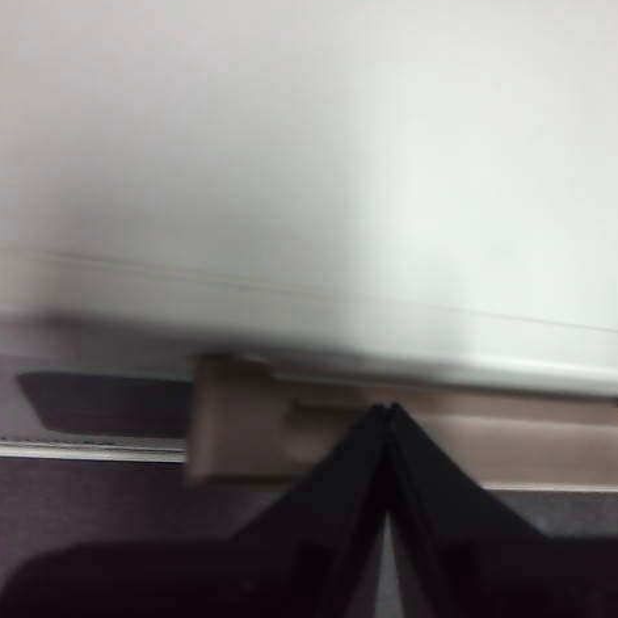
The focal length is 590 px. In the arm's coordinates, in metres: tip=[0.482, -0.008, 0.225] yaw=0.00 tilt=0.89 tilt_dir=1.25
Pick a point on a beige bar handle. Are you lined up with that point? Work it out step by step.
Beige bar handle: at (480, 441)
Spot straight below the gripper: (380, 452)
Error right in the picture ≈ 0.029 m
Error up in the picture ≈ 0.007 m
Picture right, in the arm's axes = (cos(yaw), sin(yaw)) = (cos(0.00), sin(0.00)) = (1.000, 0.000)
Picture up, in the arm's axes = (-sin(yaw), cos(yaw)) = (0.000, 1.000)
Move = error right × picture right + error up × picture up = 0.029 × (1.000, 0.000) + 0.007 × (0.000, 1.000) = (0.029, 0.007) m
New position = tip + move = (0.482, -0.008) + (0.029, 0.007) = (0.511, -0.001) m
Distance to move = √(0.029² + 0.007²) = 0.030 m
Lined up (within 0.02 m)? 0.030 ≥ 0.02, so no
